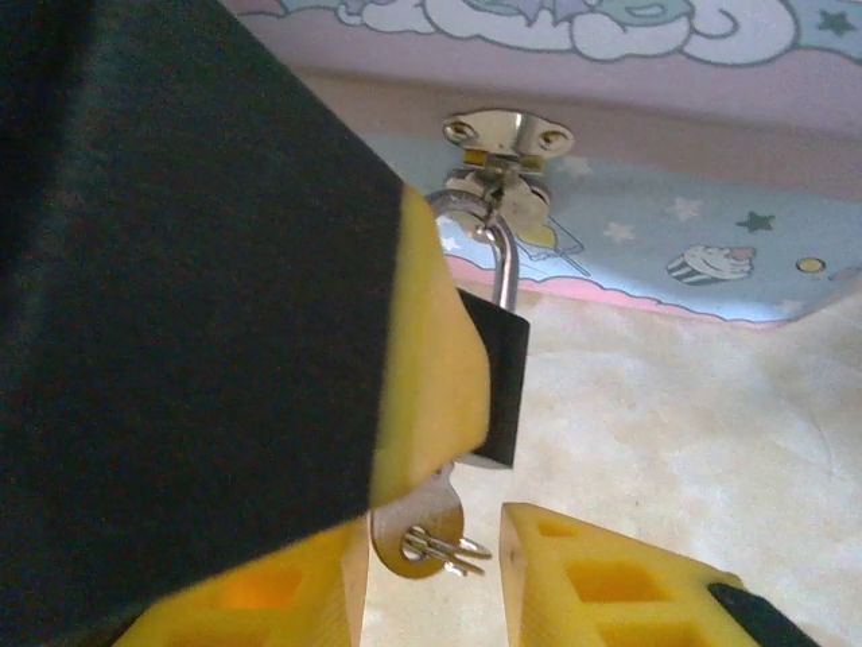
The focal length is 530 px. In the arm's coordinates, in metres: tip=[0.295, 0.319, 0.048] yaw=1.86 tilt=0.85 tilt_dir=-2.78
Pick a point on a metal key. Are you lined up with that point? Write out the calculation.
Metal key: at (404, 542)
Going straight down, the gripper lands at: (434, 529)
Error right in the image ~ -0.004 m
Error up in the image ~ -0.003 m
Image right, in the arm's axes = (cos(yaw), sin(yaw)) = (cos(1.86), sin(1.86)) = (-0.285, 0.958)
Image up, in the arm's axes = (-sin(yaw), cos(yaw)) = (-0.958, -0.285)
Move = error right * image right + error up * image up = -0.004 * (-0.285, 0.958) + (-0.003) * (-0.958, -0.285) = (0.004, -0.003) m
Goal = tip + move = (0.295, 0.319) + (0.004, -0.003) = (0.299, 0.316) m
Length of the move = sqrt(0.004**2 + (-0.003)**2) = 0.005 m
Lined up (within 0.02 m)? 0.005 < 0.02, so yes
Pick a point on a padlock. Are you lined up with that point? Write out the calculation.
Padlock: at (500, 378)
Going straight down, the gripper lands at: (434, 529)
Error right in the image ~ 0.012 m
Error up in the image ~ 0.024 m
Image right, in the arm's axes = (cos(yaw), sin(yaw)) = (cos(1.86), sin(1.86)) = (-0.285, 0.958)
Image up, in the arm's axes = (-sin(yaw), cos(yaw)) = (-0.958, -0.285)
Move = error right * image right + error up * image up = 0.012 * (-0.285, 0.958) + 0.024 * (-0.958, -0.285) = (-0.026, 0.005) m
Goal = tip + move = (0.295, 0.319) + (-0.026, 0.005) = (0.269, 0.324) m
Length of the move = sqrt((-0.026)**2 + 0.005**2) = 0.026 m
Lined up (within 0.02 m)? 0.026 >= 0.02, so no
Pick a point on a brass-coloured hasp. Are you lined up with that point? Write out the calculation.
Brass-coloured hasp: at (508, 135)
Going straight down, the gripper lands at: (434, 529)
Error right in the image ~ 0.016 m
Error up in the image ~ 0.068 m
Image right, in the arm's axes = (cos(yaw), sin(yaw)) = (cos(1.86), sin(1.86)) = (-0.285, 0.958)
Image up, in the arm's axes = (-sin(yaw), cos(yaw)) = (-0.958, -0.285)
Move = error right * image right + error up * image up = 0.016 * (-0.285, 0.958) + 0.068 * (-0.958, -0.285) = (-0.070, -0.004) m
Goal = tip + move = (0.295, 0.319) + (-0.070, -0.004) = (0.225, 0.315) m
Length of the move = sqrt((-0.070)**2 + (-0.004)**2) = 0.070 m
Lined up (within 0.02 m)? 0.070 >= 0.02, so no
